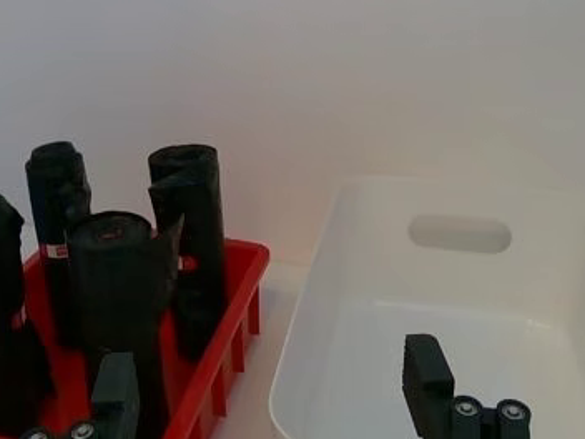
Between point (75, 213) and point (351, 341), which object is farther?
point (351, 341)

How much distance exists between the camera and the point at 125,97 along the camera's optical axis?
0.59 metres

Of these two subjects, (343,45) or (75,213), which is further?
(343,45)

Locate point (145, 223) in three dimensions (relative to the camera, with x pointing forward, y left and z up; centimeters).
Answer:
(35.3, 8.0, -0.2)

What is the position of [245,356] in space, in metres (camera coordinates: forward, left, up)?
(0.507, 0.037, -0.103)

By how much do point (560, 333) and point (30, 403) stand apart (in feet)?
1.26

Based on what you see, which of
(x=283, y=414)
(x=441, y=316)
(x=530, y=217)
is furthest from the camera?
(x=441, y=316)

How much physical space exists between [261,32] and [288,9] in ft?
0.10

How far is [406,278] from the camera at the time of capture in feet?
1.81

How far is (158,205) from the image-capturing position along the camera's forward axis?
1.408 ft

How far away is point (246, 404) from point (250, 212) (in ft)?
0.68

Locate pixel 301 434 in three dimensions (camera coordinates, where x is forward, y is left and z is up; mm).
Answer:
(409, -5, -129)

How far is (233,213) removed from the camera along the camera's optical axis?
62.4 centimetres

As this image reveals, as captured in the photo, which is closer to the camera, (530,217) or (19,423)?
(19,423)

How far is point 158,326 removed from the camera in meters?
0.36

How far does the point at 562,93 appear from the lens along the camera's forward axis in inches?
19.97

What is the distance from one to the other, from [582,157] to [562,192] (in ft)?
0.16

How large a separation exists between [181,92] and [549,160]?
0.32 meters

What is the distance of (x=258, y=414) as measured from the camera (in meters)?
0.46

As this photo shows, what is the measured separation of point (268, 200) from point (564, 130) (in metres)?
0.26

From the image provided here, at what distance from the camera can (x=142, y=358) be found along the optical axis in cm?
35.9

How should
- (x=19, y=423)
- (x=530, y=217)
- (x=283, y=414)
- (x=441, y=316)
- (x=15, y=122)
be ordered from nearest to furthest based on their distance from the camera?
(x=283, y=414) < (x=19, y=423) < (x=530, y=217) < (x=441, y=316) < (x=15, y=122)

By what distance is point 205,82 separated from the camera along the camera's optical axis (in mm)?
568
